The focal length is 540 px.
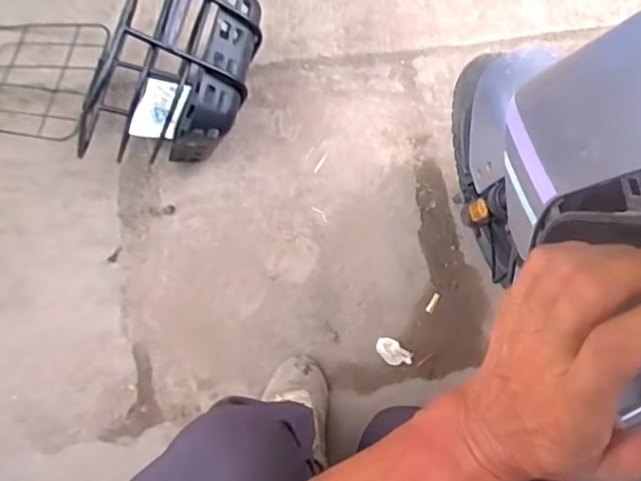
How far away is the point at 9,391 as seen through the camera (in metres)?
0.96

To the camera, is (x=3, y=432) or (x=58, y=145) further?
(x=58, y=145)

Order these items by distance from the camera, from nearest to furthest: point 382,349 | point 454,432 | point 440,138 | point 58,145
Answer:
1. point 454,432
2. point 382,349
3. point 440,138
4. point 58,145

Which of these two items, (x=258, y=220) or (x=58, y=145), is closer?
(x=258, y=220)

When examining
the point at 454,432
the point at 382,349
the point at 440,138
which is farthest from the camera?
the point at 440,138

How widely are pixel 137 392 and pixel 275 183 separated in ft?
1.38

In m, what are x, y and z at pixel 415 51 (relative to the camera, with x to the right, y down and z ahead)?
(0.195, -0.380, 1.060)

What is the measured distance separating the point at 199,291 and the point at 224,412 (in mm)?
562

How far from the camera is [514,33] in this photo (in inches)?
41.42

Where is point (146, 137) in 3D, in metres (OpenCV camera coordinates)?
(-0.317, -0.197, 1.101)

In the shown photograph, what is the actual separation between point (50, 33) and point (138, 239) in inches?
18.06

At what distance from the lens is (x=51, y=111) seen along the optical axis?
113.3cm

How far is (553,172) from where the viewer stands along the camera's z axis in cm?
32.2

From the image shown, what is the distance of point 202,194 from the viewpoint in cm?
105.9

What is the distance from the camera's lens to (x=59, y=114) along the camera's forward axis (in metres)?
1.14

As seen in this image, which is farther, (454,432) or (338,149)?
(338,149)

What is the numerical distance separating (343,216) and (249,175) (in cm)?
20.4

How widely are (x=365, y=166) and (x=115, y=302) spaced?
1.612 feet

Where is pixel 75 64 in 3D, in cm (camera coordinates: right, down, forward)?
(-45.9, -34.1, 115.2)

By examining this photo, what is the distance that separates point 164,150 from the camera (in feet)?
3.41

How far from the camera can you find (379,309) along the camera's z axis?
0.92m

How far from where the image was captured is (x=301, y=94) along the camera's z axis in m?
1.09

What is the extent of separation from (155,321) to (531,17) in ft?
3.06
